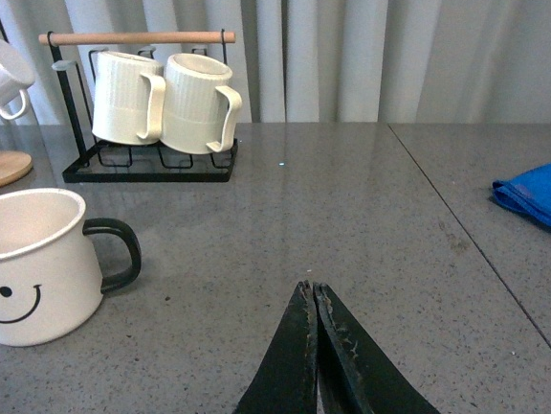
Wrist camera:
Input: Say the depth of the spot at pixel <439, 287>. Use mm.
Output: About 332 millimetres from the camera.
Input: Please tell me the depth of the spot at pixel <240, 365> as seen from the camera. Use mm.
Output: Its depth is about 265 millimetres.
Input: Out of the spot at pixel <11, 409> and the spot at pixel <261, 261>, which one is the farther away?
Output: The spot at pixel <261, 261>.
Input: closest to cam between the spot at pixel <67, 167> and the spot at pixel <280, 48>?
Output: That would be the spot at pixel <67, 167>.
